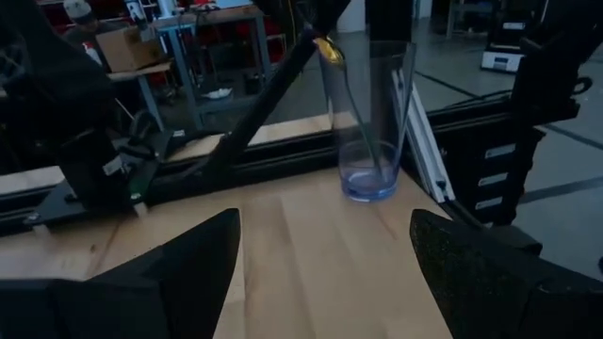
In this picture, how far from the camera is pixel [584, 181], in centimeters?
Roughly 162.7 centimeters.
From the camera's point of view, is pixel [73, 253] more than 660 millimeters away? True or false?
false
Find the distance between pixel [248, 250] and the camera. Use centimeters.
Maybe 28.2 centimeters.
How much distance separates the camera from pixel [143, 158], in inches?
That's 16.2 inches.
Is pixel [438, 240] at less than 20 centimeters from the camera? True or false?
true
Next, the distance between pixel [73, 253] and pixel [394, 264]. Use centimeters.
About 31.2 centimeters apart.
